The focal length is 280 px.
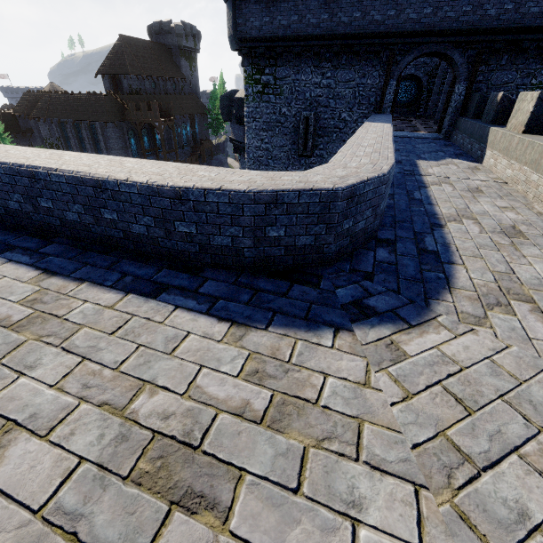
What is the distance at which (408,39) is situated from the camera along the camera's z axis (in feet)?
42.7

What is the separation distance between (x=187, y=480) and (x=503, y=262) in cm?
440

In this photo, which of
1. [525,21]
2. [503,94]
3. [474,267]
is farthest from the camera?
[525,21]

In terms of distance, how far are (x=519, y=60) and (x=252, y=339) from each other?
58.1ft

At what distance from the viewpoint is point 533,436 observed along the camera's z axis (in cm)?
191

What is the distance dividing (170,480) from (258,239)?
7.60ft

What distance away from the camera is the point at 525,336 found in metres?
2.67

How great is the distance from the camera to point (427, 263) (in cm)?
380

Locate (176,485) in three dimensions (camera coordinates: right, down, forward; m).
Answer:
(-0.54, 1.21, 1.63)

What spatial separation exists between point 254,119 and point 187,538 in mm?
19259

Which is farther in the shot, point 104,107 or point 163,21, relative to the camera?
point 163,21

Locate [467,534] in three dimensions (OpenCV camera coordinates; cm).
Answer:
(99, 133, 147)

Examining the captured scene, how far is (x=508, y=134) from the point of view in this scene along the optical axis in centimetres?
783

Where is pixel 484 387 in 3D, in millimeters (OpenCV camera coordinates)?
(1618, 882, 2185)

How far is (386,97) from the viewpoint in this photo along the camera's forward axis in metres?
14.5

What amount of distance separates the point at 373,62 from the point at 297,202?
15.3 meters

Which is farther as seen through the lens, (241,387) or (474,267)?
(474,267)

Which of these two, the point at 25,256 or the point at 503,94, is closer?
the point at 25,256

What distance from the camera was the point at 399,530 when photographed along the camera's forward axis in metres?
1.47

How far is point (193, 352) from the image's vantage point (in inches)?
95.3

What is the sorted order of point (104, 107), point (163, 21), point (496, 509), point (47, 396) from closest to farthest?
point (496, 509)
point (47, 396)
point (104, 107)
point (163, 21)

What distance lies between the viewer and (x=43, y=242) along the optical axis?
405 centimetres

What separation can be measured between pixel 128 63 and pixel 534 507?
6032 cm
